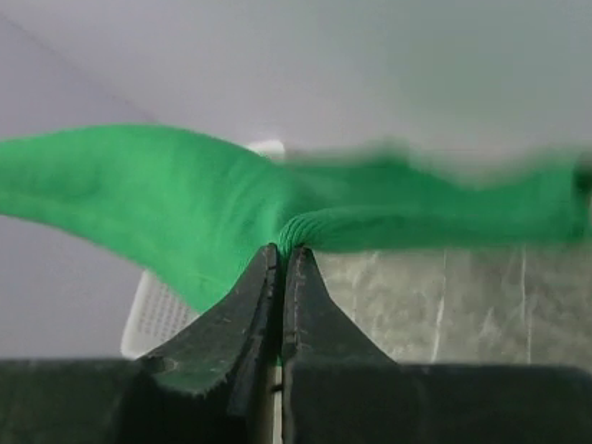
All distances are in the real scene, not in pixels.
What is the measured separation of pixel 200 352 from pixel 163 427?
0.039 meters

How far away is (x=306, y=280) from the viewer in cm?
11.4

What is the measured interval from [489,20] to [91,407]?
20.00 inches

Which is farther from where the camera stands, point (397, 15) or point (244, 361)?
point (397, 15)

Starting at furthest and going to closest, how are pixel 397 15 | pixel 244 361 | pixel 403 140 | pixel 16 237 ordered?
pixel 16 237 > pixel 403 140 > pixel 397 15 > pixel 244 361

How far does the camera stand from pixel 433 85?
1.935 ft

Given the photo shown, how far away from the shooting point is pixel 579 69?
1.602ft

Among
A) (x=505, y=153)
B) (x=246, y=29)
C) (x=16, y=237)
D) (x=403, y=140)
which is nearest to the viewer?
(x=246, y=29)

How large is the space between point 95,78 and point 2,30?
0.147 m

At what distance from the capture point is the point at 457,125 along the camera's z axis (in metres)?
0.648

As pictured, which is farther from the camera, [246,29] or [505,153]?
[505,153]

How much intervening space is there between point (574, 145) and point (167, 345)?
61.1 centimetres

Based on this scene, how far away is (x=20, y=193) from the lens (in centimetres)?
30.2

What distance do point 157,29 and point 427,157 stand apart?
1.251 ft

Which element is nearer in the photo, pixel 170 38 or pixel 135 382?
pixel 135 382

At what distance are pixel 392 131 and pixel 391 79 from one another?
0.371ft

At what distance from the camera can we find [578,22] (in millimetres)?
439

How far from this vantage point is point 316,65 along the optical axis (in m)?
0.633

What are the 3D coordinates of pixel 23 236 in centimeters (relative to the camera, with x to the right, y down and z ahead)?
(-40.1, 2.0, 83.8)

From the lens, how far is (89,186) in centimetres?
25.9

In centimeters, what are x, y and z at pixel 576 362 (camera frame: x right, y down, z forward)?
(27.3, 13.7, 55.0)

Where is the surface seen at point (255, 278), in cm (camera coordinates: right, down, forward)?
(-0.8, 1.1, 11.7)

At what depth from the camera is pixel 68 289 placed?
2.910ft
